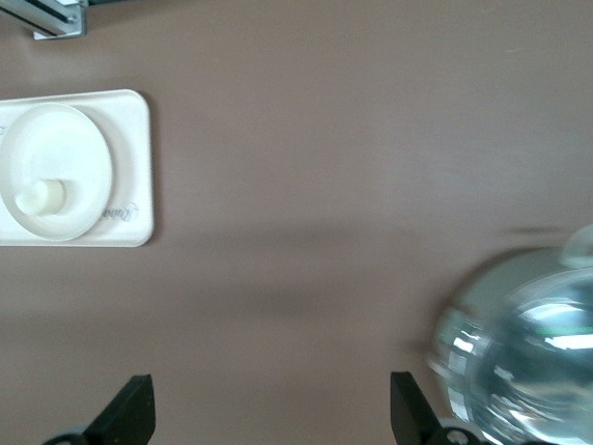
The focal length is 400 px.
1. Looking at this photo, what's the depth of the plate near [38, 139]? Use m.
0.602 m
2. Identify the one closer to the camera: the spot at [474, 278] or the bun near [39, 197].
the spot at [474, 278]
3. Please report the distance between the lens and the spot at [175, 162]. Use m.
0.556 m
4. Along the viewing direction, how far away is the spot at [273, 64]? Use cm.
51.9 cm
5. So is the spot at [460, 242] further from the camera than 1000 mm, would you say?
nope
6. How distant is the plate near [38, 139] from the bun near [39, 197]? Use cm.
9.8 cm
